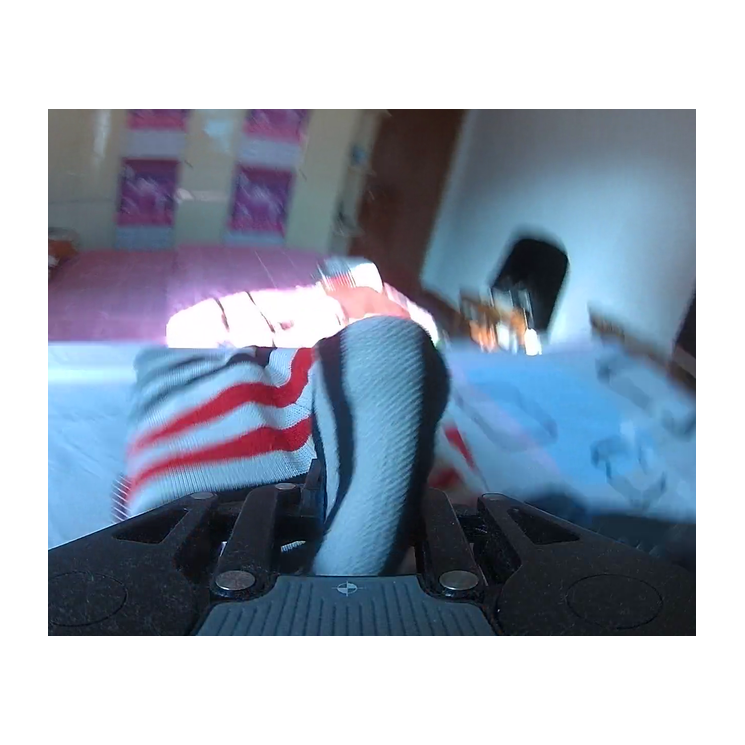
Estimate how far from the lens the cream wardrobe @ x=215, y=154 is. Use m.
1.9

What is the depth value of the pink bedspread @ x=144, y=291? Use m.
1.2

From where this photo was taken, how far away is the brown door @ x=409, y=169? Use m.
3.0

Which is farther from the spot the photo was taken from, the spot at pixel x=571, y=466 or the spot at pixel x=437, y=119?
spot at pixel x=437, y=119

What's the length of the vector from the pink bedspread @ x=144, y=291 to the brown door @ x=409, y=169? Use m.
2.6

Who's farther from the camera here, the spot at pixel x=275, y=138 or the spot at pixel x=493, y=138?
spot at pixel x=493, y=138

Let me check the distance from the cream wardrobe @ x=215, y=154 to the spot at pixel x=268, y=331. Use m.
1.7

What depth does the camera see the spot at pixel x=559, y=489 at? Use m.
0.3

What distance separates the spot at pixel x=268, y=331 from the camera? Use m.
1.0

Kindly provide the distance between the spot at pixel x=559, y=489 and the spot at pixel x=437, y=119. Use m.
3.4

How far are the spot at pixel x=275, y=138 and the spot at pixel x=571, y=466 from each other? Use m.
2.4

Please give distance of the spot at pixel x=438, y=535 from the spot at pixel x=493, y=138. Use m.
3.5

